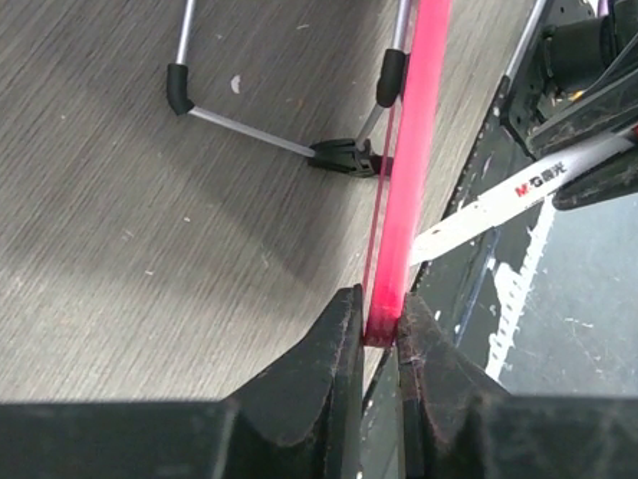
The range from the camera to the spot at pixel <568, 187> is 16.7 centimetres.
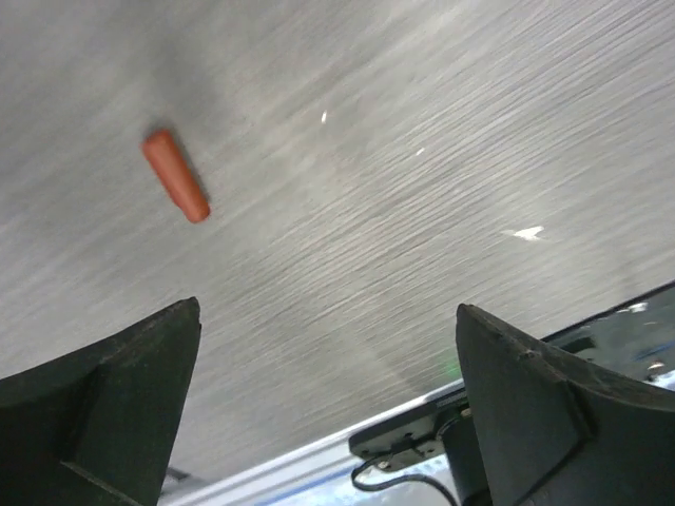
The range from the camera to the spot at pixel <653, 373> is 34.7 centimetres.
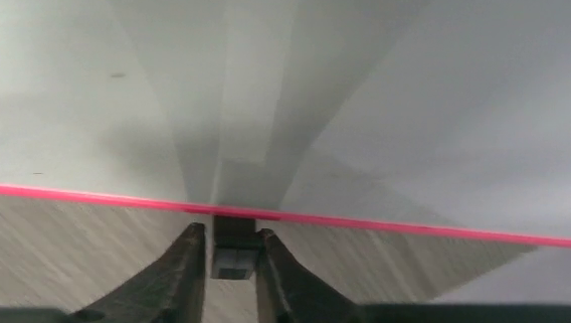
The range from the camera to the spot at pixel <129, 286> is 9.0 centimetres.
